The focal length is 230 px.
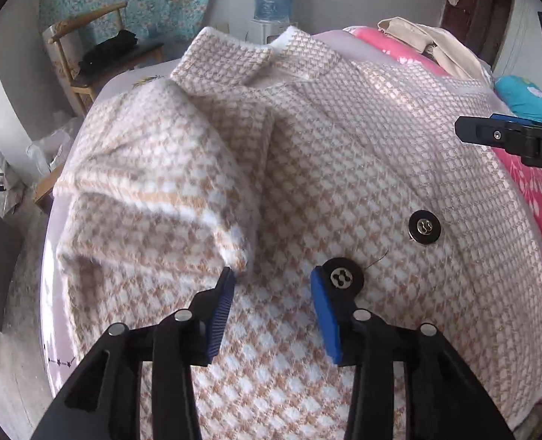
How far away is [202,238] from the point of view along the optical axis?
0.12m

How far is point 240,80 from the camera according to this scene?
23.3 cm

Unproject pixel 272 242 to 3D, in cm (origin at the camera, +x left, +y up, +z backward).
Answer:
(-0.1, -1.3, -13.1)

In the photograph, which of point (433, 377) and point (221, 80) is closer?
point (433, 377)

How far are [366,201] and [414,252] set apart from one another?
4.5 centimetres

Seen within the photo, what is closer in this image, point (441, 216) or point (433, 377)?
point (433, 377)

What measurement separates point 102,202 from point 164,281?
0.07 m

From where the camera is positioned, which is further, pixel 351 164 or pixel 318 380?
pixel 351 164

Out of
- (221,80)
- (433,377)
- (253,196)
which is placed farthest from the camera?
(221,80)

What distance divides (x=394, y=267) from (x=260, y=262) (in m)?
0.08

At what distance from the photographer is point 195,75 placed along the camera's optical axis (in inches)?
8.91

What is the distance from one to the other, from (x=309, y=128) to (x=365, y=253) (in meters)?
0.11

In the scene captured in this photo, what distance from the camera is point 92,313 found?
0.10m

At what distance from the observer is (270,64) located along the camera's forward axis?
24.6cm

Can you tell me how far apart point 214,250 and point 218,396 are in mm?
81

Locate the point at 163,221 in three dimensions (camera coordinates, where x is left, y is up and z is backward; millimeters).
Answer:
(65, -1, -127)

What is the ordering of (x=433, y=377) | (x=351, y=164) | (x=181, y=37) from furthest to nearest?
1. (x=181, y=37)
2. (x=351, y=164)
3. (x=433, y=377)

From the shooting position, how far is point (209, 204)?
0.11 meters

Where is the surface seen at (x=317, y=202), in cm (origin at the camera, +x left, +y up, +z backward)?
(-2.9, 1.1, -14.2)

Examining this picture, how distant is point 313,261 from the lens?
126mm

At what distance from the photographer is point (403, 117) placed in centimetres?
20.0

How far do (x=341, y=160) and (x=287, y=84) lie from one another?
12.5 centimetres

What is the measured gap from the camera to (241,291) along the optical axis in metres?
0.12
